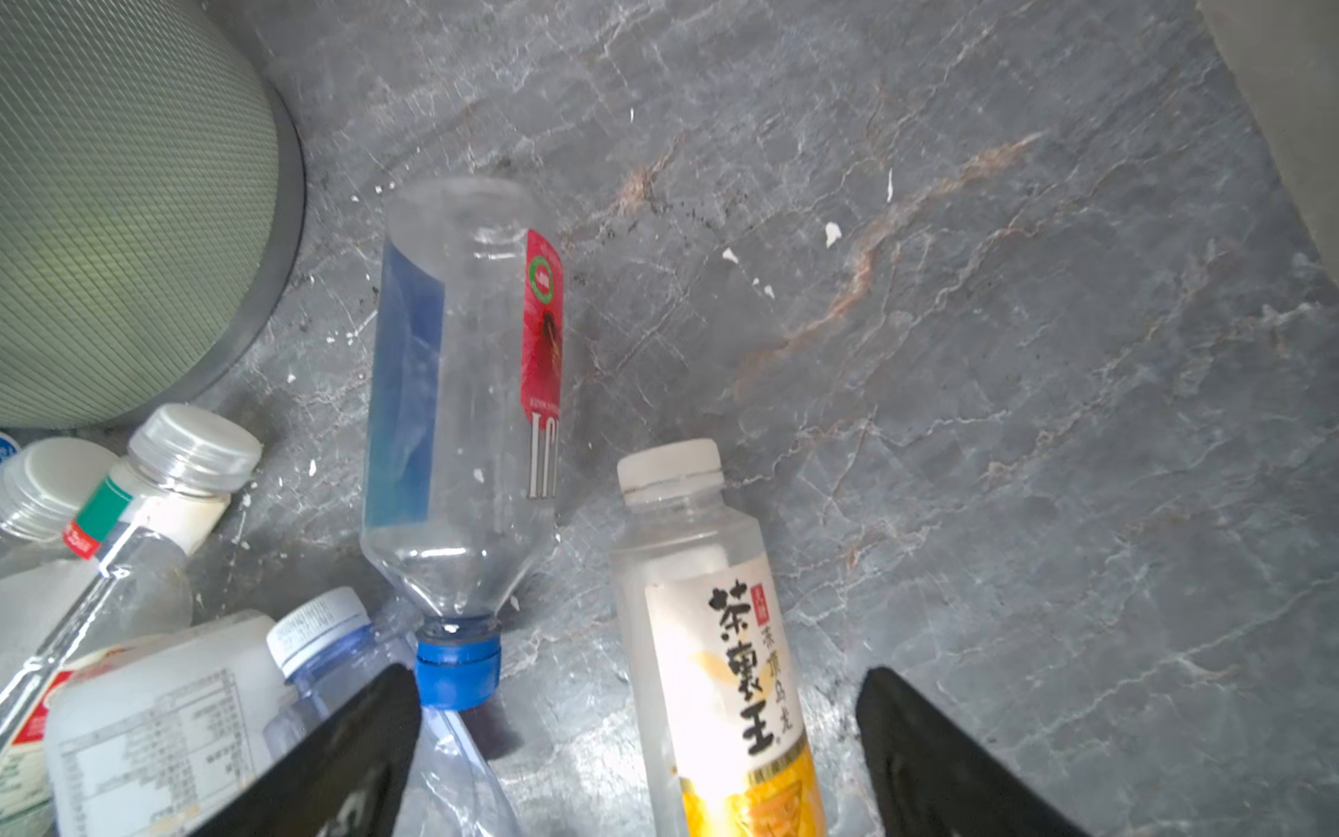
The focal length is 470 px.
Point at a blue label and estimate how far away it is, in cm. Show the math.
Position in the image: (402, 411)
Edge pixels: (393, 525), (415, 265)
Size in pixels = sqrt((415 - 393)^2 + (525 - 265)^2) = 261 px
Physical size ≈ 8.5 cm
Depth = focal length * physical size / size in pixels = 470 * 8.5 / 261 = 15.3 cm
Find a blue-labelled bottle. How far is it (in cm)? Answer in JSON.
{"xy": [467, 370], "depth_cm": 16.1}
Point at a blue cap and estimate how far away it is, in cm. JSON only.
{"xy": [457, 672], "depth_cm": 16.5}
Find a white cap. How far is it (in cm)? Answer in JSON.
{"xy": [332, 614], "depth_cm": 18.1}
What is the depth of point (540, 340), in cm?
17.4
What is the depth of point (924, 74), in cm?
22.1
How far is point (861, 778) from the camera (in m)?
0.187
